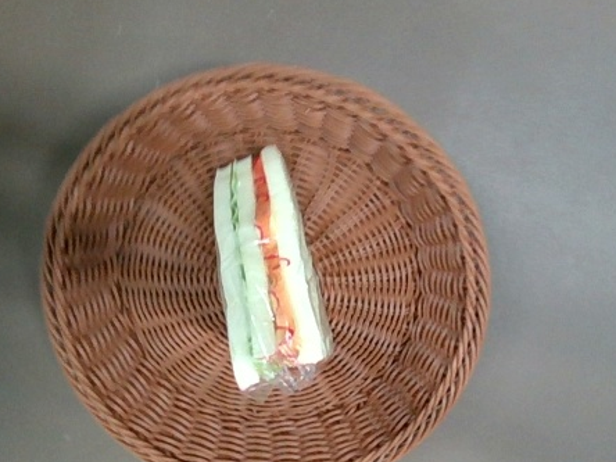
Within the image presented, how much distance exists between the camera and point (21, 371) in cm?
41.6

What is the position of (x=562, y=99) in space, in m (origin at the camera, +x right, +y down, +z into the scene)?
(0.176, -0.091, 0.379)

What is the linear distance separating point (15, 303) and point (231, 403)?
182 mm

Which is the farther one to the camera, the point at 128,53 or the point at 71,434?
the point at 71,434

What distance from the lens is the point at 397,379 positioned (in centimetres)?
38.9

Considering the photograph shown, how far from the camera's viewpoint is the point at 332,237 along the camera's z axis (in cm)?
37.6

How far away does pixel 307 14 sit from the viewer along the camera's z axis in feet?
1.22

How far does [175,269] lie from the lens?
1.273 ft

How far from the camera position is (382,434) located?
0.37m

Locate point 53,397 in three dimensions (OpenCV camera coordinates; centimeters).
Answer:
(-20.4, 13.3, 41.9)

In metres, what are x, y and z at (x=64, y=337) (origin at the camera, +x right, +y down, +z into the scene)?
(-0.163, 0.072, 0.354)

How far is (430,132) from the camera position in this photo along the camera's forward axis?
383 millimetres

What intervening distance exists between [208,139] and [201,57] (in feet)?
0.19

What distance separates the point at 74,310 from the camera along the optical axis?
361 millimetres

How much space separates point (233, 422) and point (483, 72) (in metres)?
0.31

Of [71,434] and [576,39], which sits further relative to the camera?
[71,434]

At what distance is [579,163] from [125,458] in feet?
1.37

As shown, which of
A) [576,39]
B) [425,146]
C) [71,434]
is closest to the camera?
[425,146]

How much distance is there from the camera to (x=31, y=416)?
42.2 centimetres

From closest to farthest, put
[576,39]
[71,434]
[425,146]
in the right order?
[425,146]
[576,39]
[71,434]

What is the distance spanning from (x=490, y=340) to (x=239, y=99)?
256 mm

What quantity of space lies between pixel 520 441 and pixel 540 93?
26.8cm

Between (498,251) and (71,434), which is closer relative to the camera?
(498,251)
